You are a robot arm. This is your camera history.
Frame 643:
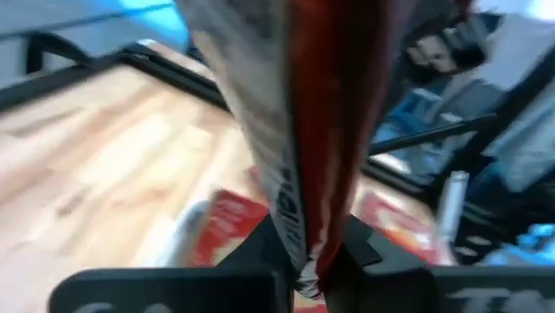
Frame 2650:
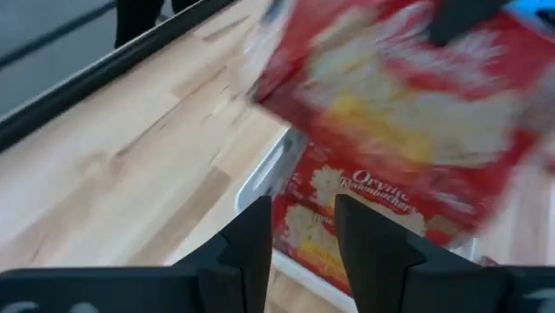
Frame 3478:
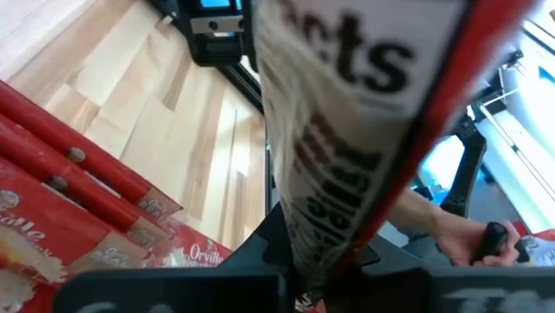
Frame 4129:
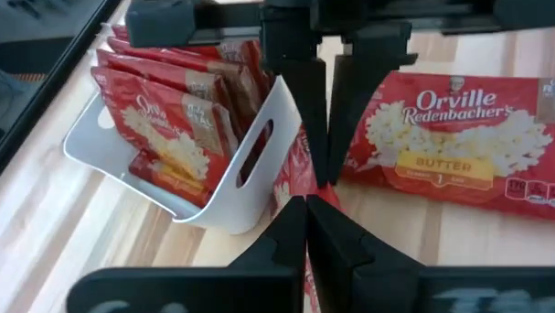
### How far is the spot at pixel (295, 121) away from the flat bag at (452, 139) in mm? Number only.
129

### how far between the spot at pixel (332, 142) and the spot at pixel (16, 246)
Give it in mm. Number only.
423

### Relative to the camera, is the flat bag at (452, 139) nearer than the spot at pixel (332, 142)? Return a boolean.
False

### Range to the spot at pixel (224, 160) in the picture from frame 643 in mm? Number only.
529

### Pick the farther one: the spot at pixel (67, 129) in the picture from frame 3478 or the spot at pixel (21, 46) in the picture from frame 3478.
spot at pixel (21, 46) in the picture from frame 3478

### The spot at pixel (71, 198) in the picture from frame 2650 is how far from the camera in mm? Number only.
347

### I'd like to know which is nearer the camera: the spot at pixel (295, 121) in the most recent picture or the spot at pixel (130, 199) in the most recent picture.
spot at pixel (295, 121) in the most recent picture

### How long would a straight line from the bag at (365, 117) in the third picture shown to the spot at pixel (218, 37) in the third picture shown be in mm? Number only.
194

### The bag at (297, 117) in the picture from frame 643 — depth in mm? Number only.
45

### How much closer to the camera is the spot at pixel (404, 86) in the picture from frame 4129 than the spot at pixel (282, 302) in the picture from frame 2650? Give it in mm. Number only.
68

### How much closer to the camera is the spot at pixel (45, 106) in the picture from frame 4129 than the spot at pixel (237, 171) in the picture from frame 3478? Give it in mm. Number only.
147

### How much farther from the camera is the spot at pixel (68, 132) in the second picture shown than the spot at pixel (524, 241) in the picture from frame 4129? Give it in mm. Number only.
172

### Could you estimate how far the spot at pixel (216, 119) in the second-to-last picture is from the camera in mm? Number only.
663

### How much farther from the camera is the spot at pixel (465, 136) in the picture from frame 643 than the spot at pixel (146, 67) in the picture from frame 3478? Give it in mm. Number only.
92

